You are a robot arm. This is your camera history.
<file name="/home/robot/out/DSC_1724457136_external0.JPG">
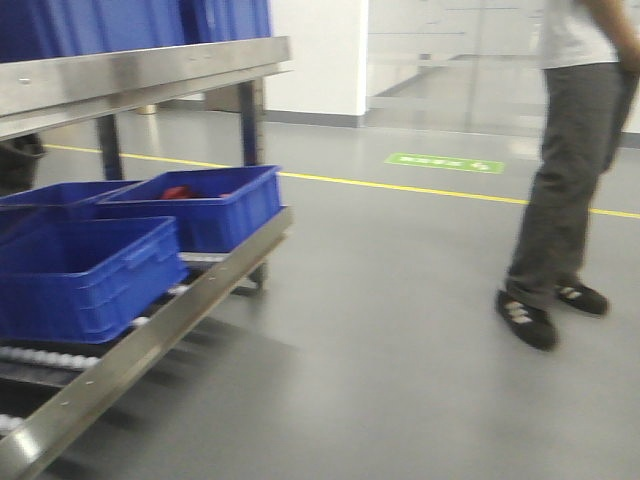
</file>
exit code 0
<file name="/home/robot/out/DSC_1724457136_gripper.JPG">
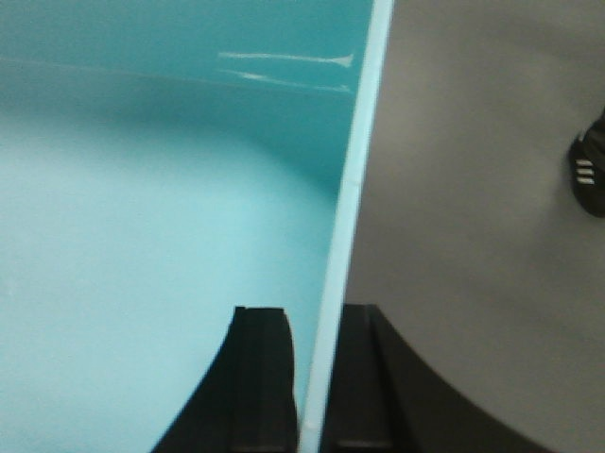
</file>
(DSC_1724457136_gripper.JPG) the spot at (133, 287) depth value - 19.7 centimeters
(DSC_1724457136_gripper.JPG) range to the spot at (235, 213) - 19.9 centimeters
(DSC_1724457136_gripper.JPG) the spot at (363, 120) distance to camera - 11.7 centimeters
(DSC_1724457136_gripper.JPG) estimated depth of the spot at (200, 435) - 6.9 centimeters
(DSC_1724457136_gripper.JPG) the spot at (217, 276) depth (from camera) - 19.8 centimeters
